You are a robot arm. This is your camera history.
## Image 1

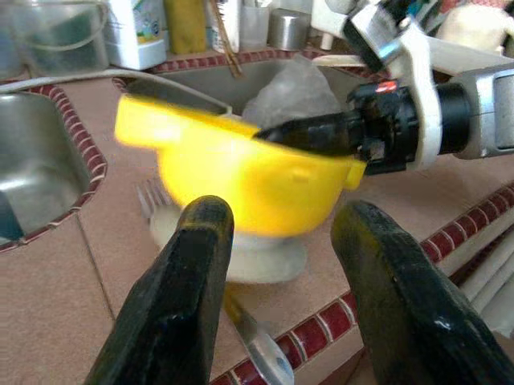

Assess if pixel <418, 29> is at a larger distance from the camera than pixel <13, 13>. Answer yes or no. No.
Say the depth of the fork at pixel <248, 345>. That's 17.2 centimeters.
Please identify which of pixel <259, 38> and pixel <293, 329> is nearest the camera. Pixel <293, 329>, it seems.
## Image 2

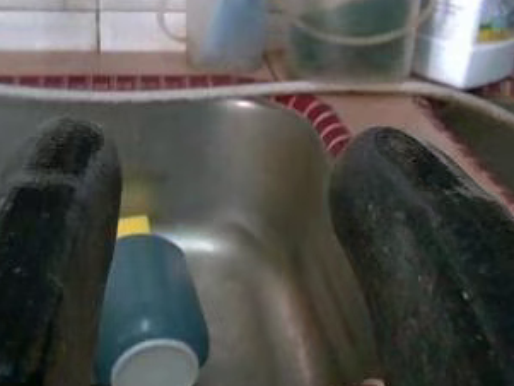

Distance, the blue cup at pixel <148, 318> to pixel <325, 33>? They're about 23.7 centimeters apart.
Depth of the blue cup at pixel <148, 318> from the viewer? Roughly 44.1 centimeters.
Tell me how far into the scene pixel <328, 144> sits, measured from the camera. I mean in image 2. Roughly 47.1 centimeters from the viewpoint.
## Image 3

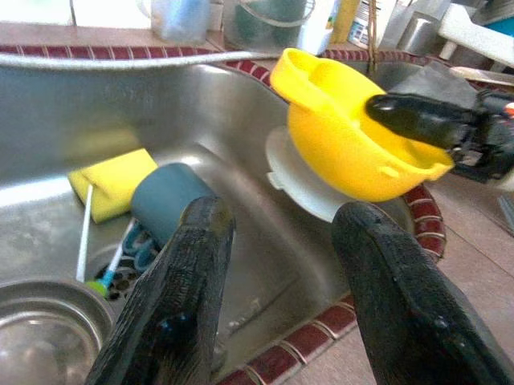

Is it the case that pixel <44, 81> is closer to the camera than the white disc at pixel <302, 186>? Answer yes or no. No.
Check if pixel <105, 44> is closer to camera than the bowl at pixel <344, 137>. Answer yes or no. No.
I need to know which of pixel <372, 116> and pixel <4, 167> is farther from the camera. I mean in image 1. pixel <4, 167>
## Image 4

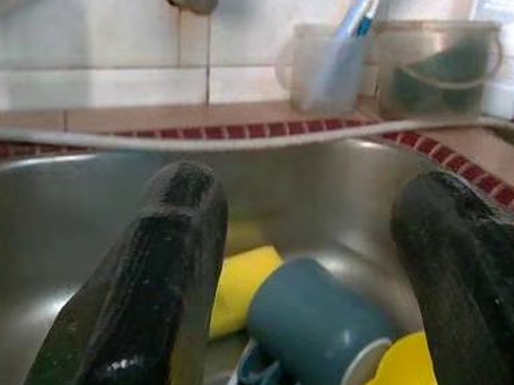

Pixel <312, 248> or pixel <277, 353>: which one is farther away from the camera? Farther: pixel <312, 248>
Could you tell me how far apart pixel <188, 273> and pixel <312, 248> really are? That's roughly 46.4 centimeters.
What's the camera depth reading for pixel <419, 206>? That's 9.7 centimeters.
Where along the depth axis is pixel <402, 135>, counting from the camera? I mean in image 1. Looks like 19.7 centimeters.
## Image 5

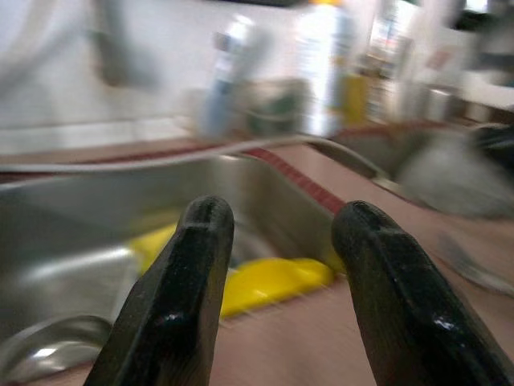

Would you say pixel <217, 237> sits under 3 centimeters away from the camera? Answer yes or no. No.
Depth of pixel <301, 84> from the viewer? Roughly 52.7 centimeters.
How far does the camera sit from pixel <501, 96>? 63.4 centimeters, roughly.
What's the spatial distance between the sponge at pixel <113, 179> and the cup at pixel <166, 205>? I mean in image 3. About 8.7 centimeters.
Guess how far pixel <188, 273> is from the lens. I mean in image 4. I'd say 7.0 centimeters.
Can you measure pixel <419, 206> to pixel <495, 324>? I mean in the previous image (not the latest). 3.4 centimeters
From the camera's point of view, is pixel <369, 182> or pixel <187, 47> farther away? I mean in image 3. pixel <187, 47>
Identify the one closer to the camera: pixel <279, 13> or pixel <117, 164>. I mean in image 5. Pixel <117, 164>, it seems.
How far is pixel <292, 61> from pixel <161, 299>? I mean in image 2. It comes to 20.6 centimeters.
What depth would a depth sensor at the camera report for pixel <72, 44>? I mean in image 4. Close to 45.9 centimeters.
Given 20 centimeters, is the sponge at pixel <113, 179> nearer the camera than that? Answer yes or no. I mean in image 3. No.
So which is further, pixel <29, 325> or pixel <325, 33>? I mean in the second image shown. Pixel <325, 33>, it's more distant.
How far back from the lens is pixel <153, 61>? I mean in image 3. Approximately 34.2 centimeters.
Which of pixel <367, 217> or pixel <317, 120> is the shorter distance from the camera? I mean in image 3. Pixel <367, 217>, I think.
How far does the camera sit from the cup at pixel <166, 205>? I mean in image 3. Roughly 31.8 centimeters from the viewpoint.
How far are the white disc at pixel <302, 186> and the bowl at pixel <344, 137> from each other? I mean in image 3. ~5.2 centimeters
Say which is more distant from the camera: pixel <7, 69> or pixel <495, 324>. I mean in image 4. Pixel <7, 69> is deeper.
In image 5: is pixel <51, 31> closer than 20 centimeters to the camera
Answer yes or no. No.
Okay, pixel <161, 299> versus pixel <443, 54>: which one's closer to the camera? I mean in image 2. Looks like pixel <161, 299>.
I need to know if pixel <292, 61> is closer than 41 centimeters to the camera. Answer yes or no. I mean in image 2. No.
